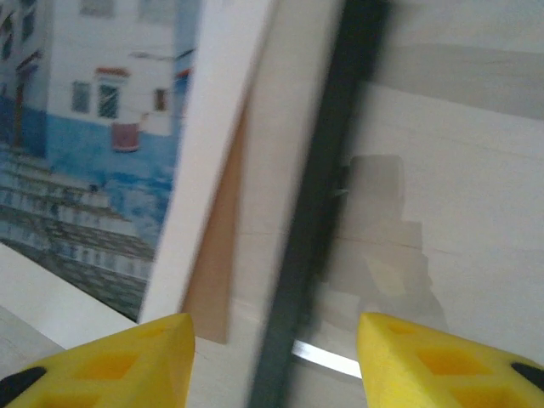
Input: Which one is more in the foreground, the spot at pixel (390, 298) or the spot at pixel (155, 309)? Answer in a sentence.
Output: Pretty sure it's the spot at pixel (390, 298).
Input: Give me the range from the camera to the spot at pixel (438, 150). Answer in a sentence.
Output: It's 15.7 cm away.
Input: Along the optical axis, what's the offset from the spot at pixel (486, 301) to the spot at pixel (250, 235)? Tell me briefly.
Output: By about 3.7 cm.
Input: Distance of the spot at pixel (264, 121) from the lens? Tell me briefly.
Output: Depth: 18.4 cm.
Input: how far is the spot at pixel (390, 298) from the spot at pixel (155, 309) in real life
Tell me briefly.
Output: Close to 14.2 cm.
Input: Is the spot at pixel (217, 103) less than 9 cm away from where the picture was taken?
Output: no
